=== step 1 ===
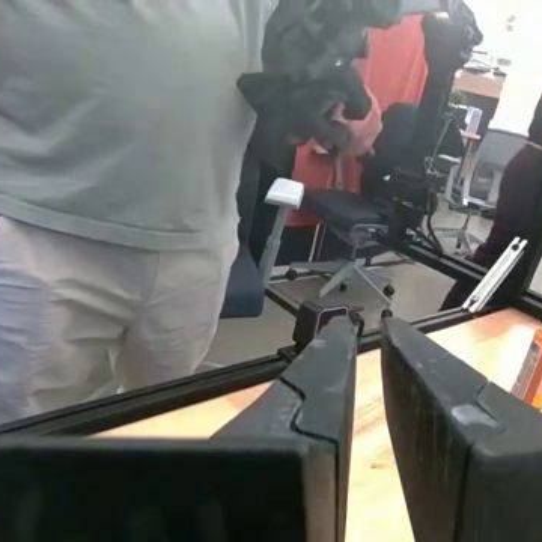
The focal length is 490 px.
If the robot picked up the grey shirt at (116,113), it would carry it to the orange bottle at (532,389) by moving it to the right in the frame.
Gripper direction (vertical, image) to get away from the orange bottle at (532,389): up.
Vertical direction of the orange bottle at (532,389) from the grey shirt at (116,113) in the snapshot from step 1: down
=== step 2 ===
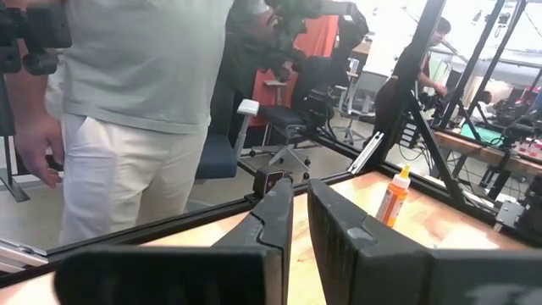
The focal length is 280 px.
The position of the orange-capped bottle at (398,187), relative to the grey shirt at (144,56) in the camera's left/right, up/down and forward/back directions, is 41 cm to the right, 21 cm down and 0 cm forward.
